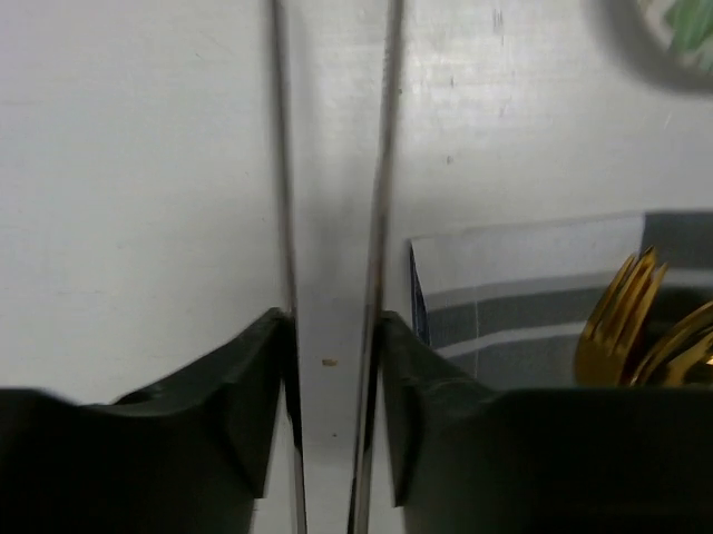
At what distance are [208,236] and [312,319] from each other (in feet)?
0.187

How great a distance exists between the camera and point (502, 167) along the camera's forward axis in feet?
0.550

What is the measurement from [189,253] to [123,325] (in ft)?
0.163

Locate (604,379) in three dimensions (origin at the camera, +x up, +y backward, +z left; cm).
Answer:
(-4.2, -16.8, -10.0)

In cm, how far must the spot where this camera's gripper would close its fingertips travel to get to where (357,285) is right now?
3.9

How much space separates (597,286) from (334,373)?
0.114 meters

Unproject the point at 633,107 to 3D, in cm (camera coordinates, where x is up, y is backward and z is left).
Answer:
(6.0, -15.8, -10.4)

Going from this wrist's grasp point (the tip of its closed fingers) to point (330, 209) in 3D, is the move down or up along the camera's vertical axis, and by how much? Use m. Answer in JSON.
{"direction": "up", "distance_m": 0.042}

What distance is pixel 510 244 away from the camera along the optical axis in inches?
6.70

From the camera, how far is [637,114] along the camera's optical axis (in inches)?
6.26

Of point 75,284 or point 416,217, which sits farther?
point 75,284

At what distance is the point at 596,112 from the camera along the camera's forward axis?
0.525ft

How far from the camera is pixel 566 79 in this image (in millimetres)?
158

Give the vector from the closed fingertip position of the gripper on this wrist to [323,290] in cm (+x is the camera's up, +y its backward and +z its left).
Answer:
(0.8, -3.8, 0.5)

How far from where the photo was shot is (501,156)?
0.547ft

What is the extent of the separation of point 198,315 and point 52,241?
72mm

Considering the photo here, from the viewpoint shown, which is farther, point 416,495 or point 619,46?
point 619,46

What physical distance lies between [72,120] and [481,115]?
164 millimetres

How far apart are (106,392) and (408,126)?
0.186 m

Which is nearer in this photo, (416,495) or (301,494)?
(416,495)

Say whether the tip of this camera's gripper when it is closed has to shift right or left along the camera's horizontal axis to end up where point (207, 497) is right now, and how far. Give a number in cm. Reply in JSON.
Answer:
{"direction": "left", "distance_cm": 1.8}

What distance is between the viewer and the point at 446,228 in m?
0.175

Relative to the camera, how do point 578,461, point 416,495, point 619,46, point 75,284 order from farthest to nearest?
point 75,284 → point 619,46 → point 416,495 → point 578,461

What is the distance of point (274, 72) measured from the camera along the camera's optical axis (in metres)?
0.166

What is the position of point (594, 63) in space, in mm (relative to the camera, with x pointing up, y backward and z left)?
(75, -156, -89)

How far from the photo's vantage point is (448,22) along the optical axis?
0.514 ft

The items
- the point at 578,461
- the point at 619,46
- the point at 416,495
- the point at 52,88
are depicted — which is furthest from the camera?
the point at 52,88
